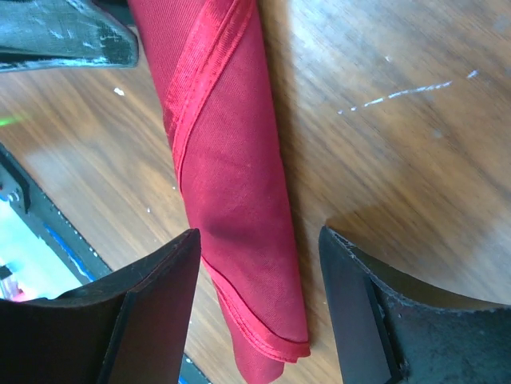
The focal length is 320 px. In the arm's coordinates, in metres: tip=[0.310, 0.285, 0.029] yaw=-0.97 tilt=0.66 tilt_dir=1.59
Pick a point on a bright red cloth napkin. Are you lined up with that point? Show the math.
Bright red cloth napkin: pixel (203, 44)
Spot straight below the gripper: (259, 234)
Error right in the picture ≈ -0.019 m
Error up in the picture ≈ 0.082 m
Picture right, in the arm's axes = (cos(yaw), sin(yaw)) = (cos(-0.97), sin(-0.97)) = (0.565, -0.825)
Picture up, in the arm's axes = (-sin(yaw), cos(yaw)) = (0.825, 0.565)
Move = error right × picture right + error up × picture up = -0.019 × (0.565, -0.825) + 0.082 × (0.825, 0.565) = (0.057, 0.062) m
Goal = tip + move = (0.310, 0.285) + (0.057, 0.062) = (0.367, 0.347) m
Distance to move = √(0.057² + 0.062²) = 0.084 m
Lined up (within 0.02 m)? 0.084 ≥ 0.02, so no
